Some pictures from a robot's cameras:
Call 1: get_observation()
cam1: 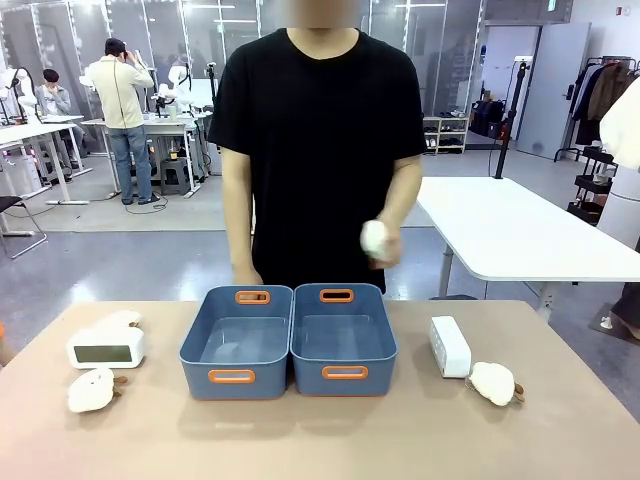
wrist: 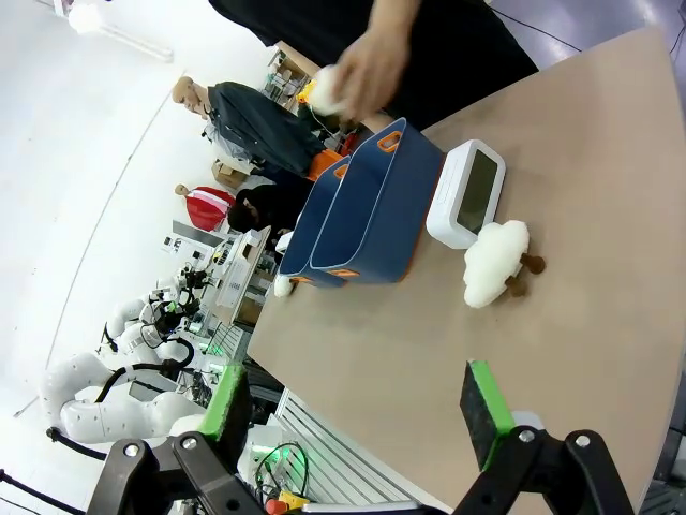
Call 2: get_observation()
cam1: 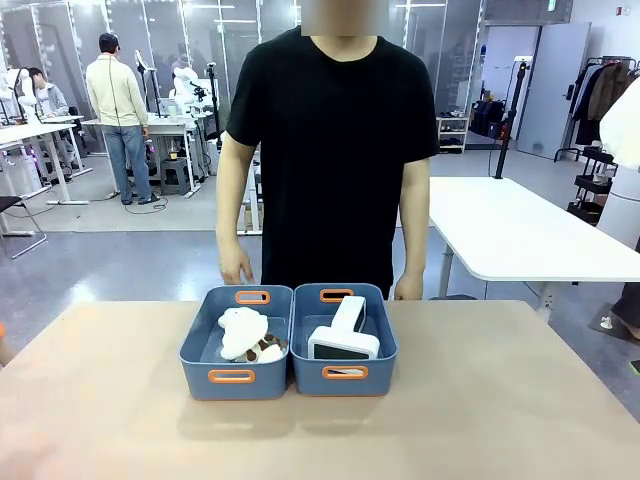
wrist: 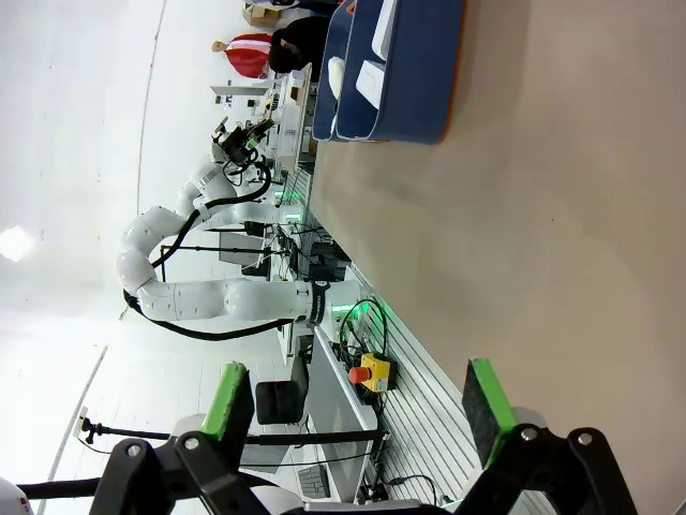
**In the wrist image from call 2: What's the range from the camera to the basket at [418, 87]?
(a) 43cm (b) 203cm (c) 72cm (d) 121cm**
a

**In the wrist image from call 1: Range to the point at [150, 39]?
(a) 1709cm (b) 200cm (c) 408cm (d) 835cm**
c

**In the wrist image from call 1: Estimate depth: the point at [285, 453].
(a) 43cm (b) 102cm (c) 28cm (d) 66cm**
b

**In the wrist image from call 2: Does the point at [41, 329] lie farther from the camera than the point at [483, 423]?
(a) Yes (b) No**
a

